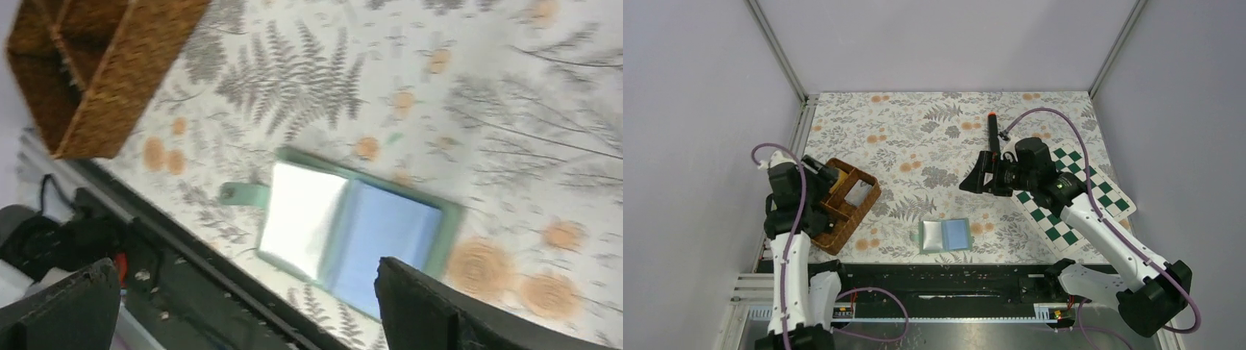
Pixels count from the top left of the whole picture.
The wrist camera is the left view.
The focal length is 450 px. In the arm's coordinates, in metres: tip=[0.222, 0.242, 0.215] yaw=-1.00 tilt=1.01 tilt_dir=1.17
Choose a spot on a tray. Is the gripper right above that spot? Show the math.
Tray: at (128, 81)
Where the gripper would land: (458, 214)
Offset right in the picture ≈ -0.312 m
Offset up in the picture ≈ 0.122 m
Picture right, in the arm's axes = (cos(yaw), sin(yaw)) = (cos(-1.00), sin(-1.00)) = (0.540, -0.841)
Picture up, in the arm's axes = (-sin(yaw), cos(yaw)) = (0.841, 0.540)
Move = offset right * picture right + offset up * picture up = -0.312 * (0.540, -0.841) + 0.122 * (0.841, 0.540) = (-0.066, 0.328) m
Goal = tip + move = (0.222, 0.242) + (-0.066, 0.328) = (0.156, 0.570) m
Length of the move = sqrt((-0.066)^2 + 0.328^2) = 0.335 m
Lined up (within 0.02 m)? 0.335 >= 0.02, so no
